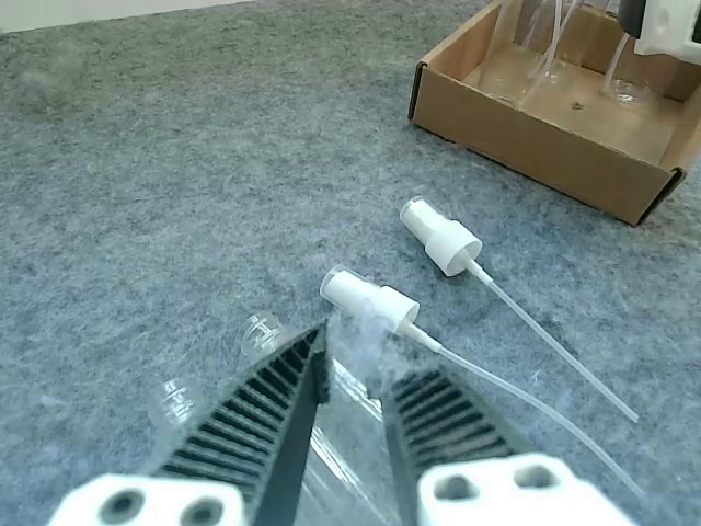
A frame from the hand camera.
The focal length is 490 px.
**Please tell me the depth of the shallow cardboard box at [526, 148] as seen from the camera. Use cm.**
It's about 27.8 centimetres away.

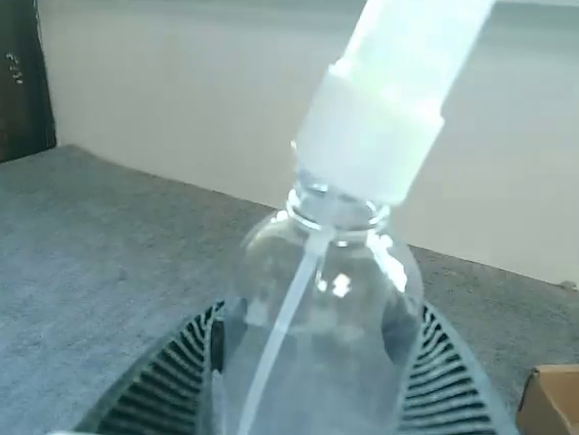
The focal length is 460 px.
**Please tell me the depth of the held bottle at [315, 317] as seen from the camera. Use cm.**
It's about 8.7 centimetres away.

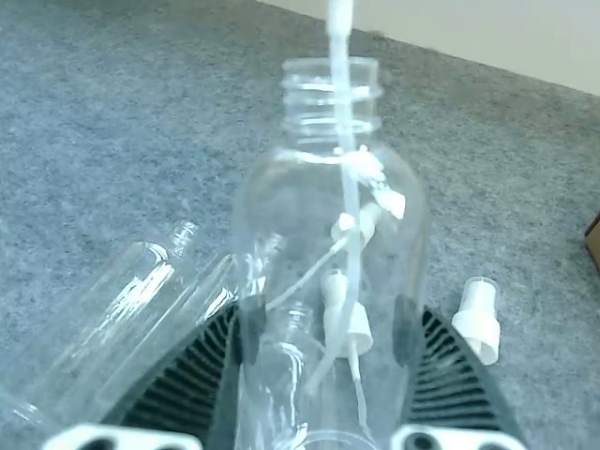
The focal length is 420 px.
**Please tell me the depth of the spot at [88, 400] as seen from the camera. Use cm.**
It's about 18.7 centimetres away.

